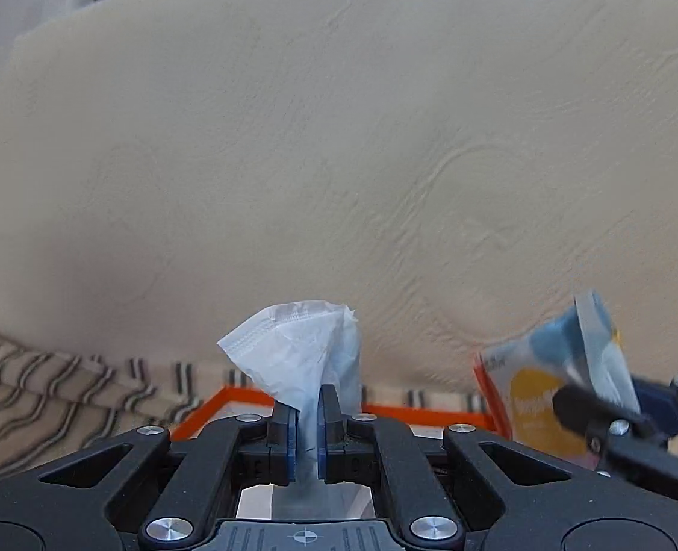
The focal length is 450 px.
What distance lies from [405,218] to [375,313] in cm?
9.1

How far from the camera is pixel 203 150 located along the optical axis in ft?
1.406

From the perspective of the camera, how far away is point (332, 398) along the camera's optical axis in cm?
12.4

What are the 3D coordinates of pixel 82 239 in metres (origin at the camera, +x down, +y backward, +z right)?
(-0.046, -0.478, -0.306)

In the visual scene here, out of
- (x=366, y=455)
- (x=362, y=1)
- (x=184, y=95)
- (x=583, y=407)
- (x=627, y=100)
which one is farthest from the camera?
(x=184, y=95)

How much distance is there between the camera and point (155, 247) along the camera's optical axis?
0.452 meters

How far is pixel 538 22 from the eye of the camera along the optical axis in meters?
0.351

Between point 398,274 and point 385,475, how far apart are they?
33.5 cm

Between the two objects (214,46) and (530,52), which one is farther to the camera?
(214,46)

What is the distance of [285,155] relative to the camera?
41.2 centimetres

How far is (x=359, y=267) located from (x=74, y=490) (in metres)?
0.359

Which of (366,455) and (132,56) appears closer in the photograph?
(366,455)

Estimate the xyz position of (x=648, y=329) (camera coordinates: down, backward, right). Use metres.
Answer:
(0.047, -0.348, 0.293)

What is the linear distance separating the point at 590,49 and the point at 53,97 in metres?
0.625

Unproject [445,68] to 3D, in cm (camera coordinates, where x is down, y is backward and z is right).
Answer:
(-19.0, -37.8, 10.1)

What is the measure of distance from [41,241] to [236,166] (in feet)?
1.003

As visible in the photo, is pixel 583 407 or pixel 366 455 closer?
pixel 366 455

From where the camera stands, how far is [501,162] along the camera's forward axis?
0.372 m

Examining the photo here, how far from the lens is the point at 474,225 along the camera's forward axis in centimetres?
38.3

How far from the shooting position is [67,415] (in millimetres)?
431

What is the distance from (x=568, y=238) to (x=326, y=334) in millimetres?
305

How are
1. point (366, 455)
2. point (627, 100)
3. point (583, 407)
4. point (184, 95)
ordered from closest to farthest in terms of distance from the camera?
point (366, 455), point (583, 407), point (627, 100), point (184, 95)

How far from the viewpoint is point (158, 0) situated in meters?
0.425
